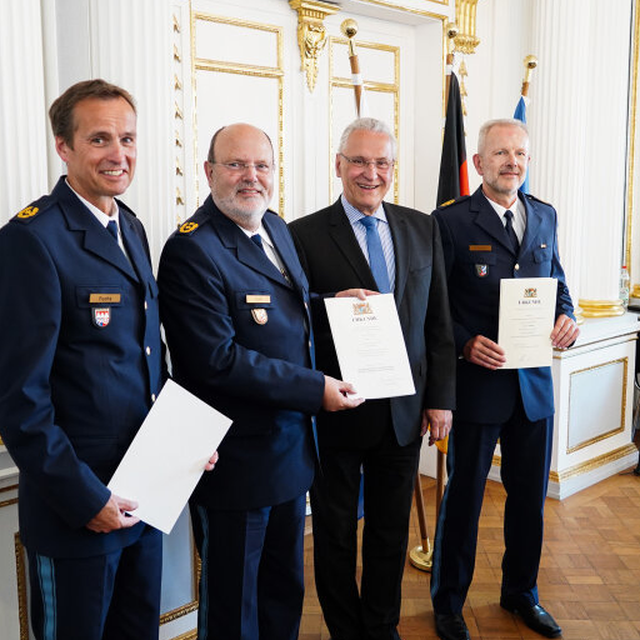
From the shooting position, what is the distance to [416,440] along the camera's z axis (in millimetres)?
2423

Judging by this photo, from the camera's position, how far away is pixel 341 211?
2385 millimetres

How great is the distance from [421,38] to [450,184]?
47.9 inches

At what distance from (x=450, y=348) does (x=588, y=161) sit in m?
2.66

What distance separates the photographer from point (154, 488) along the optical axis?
1.71 meters

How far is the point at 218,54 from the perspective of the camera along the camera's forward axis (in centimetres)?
347

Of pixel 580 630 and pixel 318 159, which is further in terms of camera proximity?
pixel 318 159

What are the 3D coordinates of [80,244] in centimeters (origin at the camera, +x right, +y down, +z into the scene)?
(-52, -16, 163)

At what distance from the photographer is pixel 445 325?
2442 millimetres

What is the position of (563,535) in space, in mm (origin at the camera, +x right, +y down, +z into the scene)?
(1159, 1027, 3698)

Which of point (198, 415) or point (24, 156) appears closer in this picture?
point (198, 415)

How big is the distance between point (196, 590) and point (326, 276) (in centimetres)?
115

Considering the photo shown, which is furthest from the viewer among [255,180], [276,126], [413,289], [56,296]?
[276,126]

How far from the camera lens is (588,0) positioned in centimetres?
422

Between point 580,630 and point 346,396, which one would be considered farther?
point 580,630

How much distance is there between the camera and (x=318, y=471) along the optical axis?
2.39m

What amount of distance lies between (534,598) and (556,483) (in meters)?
1.37

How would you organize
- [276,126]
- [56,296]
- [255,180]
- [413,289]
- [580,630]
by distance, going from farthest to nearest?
[276,126] > [580,630] > [413,289] > [255,180] > [56,296]

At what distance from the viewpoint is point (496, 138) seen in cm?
262

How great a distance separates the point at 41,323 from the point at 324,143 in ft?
8.80

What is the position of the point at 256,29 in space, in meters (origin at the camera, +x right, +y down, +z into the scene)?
(-0.30, -1.39, 3.63)

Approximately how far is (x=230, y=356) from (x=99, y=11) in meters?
1.15

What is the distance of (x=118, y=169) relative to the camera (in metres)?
1.66
